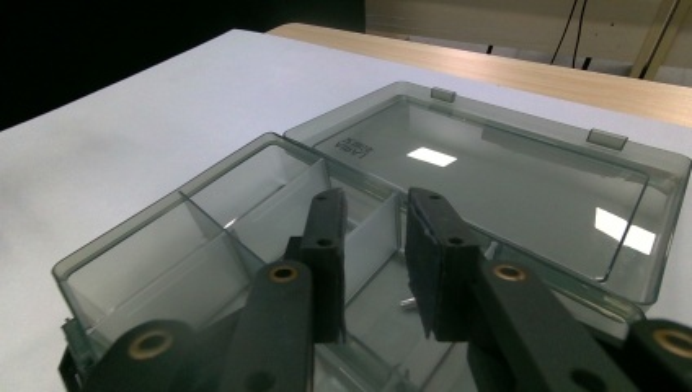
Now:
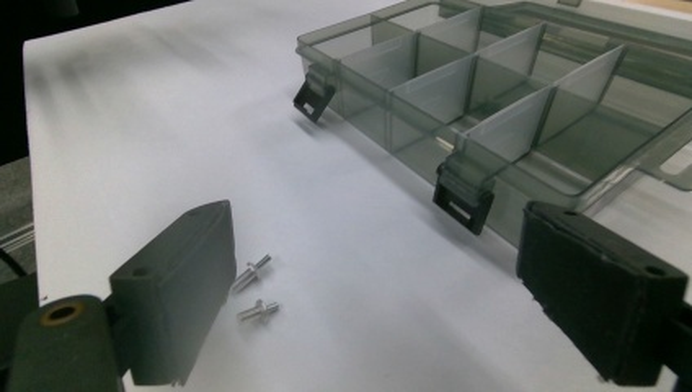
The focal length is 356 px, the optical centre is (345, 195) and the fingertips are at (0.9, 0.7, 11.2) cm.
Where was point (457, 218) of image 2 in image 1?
out of view
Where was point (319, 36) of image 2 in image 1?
[80, 258]
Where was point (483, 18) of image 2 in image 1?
[332, 177]
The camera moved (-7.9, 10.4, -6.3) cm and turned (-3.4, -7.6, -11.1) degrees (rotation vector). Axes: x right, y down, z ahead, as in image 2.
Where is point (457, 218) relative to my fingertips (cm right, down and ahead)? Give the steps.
In image 1: out of view, so can't triangulate
Estimated depth ~ 16.0 cm
Right of the camera = (x - centre x) * depth / focal length = (457 - 345) * 16.0 / 356 = 5.0 cm
Down from the camera = (y - centre y) * depth / focal length = (218 - 195) * 16.0 / 356 = 1.0 cm
Offset = (right, down, depth) - fingertips = (5.0, 1.0, 16.0) - (0.9, 0.7, 11.2) = (4.1, 0.3, 4.8) cm
Would the fingertips close on that exact spot? no
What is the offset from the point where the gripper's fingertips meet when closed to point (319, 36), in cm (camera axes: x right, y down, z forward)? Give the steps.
In image 1: (80, 258)
Lens distortion: small
Corrected for the turn = (80, 258) rotated by (3.4, 7.6, 11.1) degrees = (144, 189)
Disparity in x = 144 - 319 = -175 px
Pixels from centre = 144 - 345 = -201 px
Depth = (focal length * move right - pixels from centre * move ahead) / disparity = (356 * (-7.9) - (-201) * (-6.3)) / (-175) = (-2812.4 - 1266.3) / (-175) = -4078.7 / (-175) = 23.3 cm
Right of the camera = (x - centre x) * depth / focal length = (319 - 345) * 23.3 / 356 = -1.7 cm
Down from the camera = (y - centre y) * depth / focal length = (36 - 195) * 23.3 / 356 = -10.4 cm
Offset = (right, down, depth) - fingertips = (-1.7, -10.4, 23.3) - (0.9, 0.7, 11.2) = (-2.6, -11.1, 12.1) cm
Would the fingertips close on that exact spot? no
